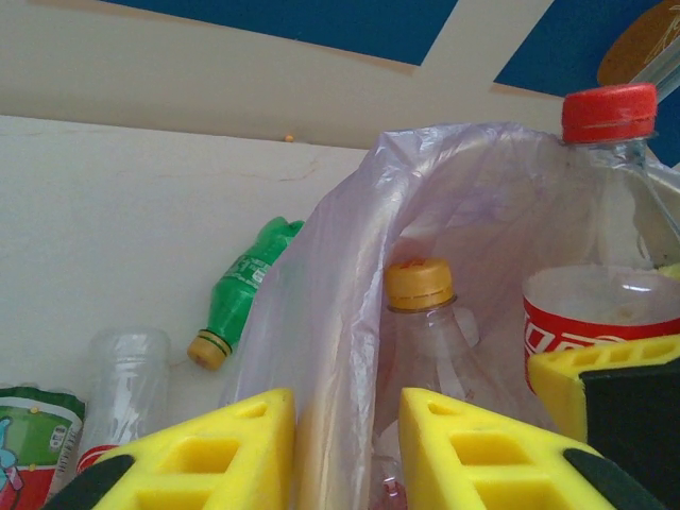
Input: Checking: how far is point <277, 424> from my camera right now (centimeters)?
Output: 7.5
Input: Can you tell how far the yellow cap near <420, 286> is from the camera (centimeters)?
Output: 19.0
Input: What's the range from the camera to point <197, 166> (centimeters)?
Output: 47.5
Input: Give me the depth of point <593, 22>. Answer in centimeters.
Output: 53.5
